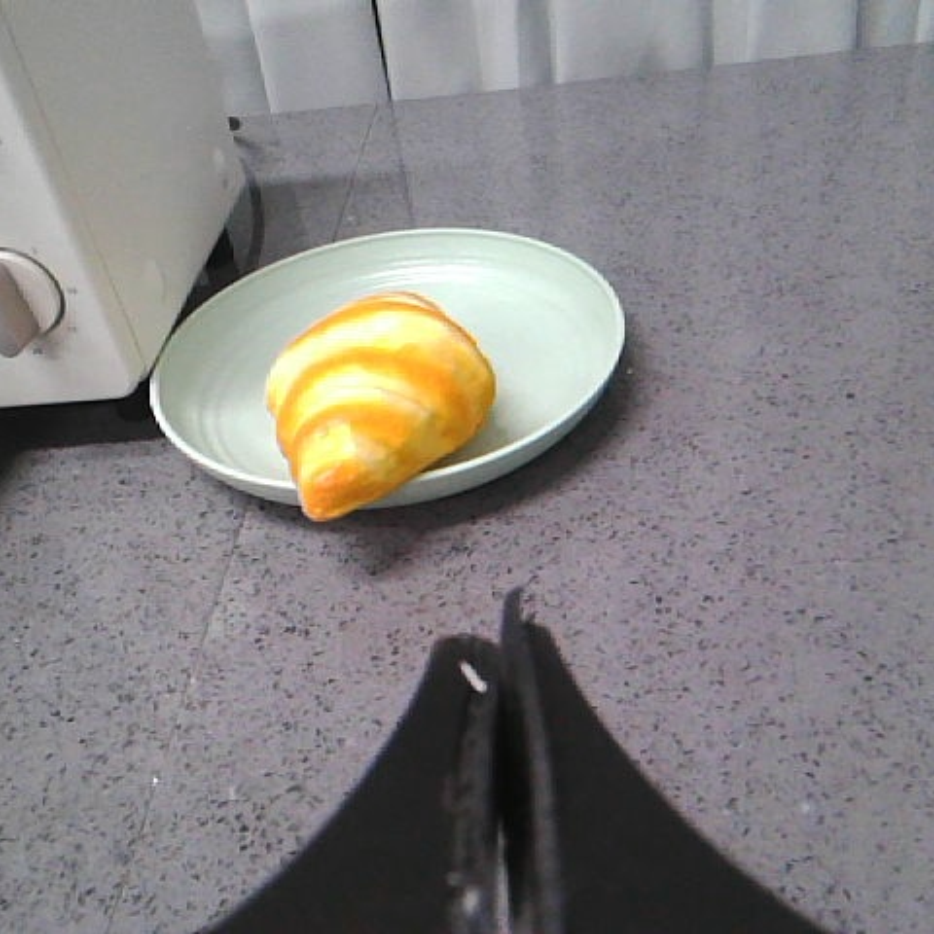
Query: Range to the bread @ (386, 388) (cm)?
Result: 31.5
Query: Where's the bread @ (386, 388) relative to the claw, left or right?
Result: left
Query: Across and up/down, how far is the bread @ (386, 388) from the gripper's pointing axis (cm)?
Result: 3.4 to the left, 2.2 down
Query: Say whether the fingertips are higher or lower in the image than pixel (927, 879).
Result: higher
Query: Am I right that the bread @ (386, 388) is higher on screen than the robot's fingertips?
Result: yes
